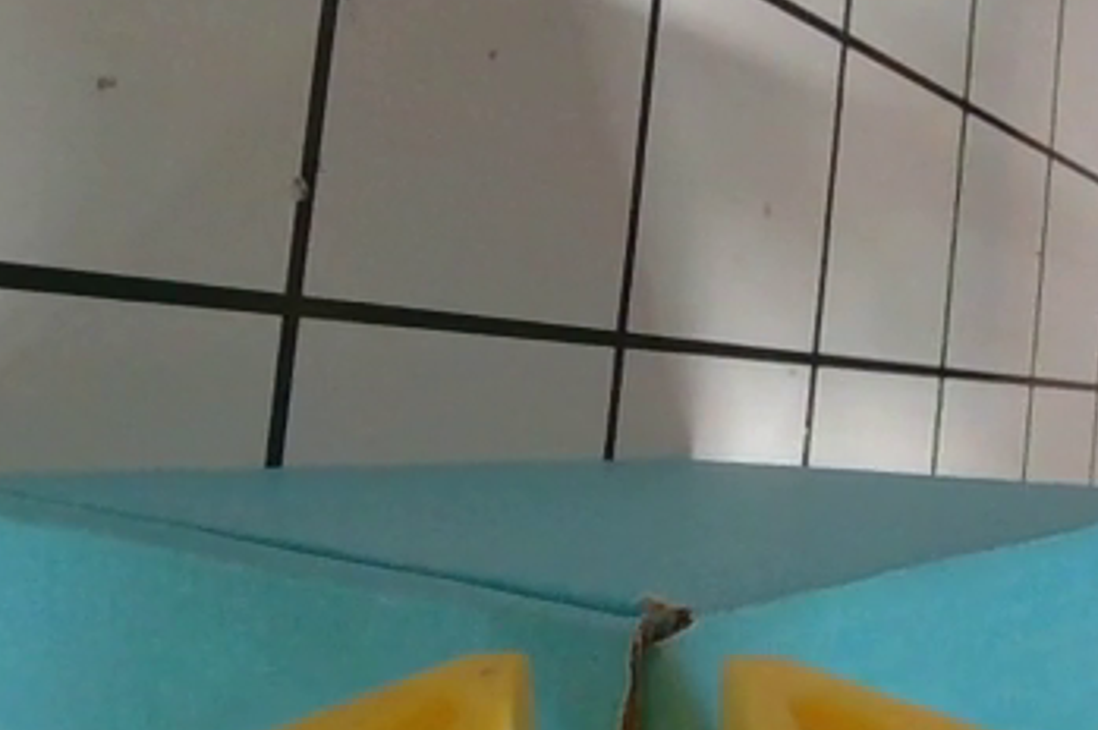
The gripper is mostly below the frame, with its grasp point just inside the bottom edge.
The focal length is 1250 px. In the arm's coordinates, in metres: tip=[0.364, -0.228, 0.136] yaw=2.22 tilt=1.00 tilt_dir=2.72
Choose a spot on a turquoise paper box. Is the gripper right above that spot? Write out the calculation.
Turquoise paper box: pixel (124, 627)
Where the gripper would land: (574, 699)
Error right in the picture ≈ 0.003 m
Error up in the picture ≈ -0.009 m (as if seen from straight overhead; perspective puts the point's pixel above the landing spot)
Picture right, in the arm's axes = (cos(yaw), sin(yaw)) = (cos(2.22), sin(2.22)) = (-0.605, 0.797)
Picture up, in the arm's axes = (-sin(yaw), cos(yaw)) = (-0.797, -0.605)
Move = error right × picture right + error up × picture up = 0.003 × (-0.605, 0.797) + (-0.009) × (-0.797, -0.605) = (0.005, 0.008) m
Goal = tip + move = (0.364, -0.228) + (0.005, 0.008) = (0.369, -0.220) m
Length of the move = √(0.005² + 0.008²) = 0.009 m
Lined up (within 0.02 m)? 0.009 < 0.02, so yes
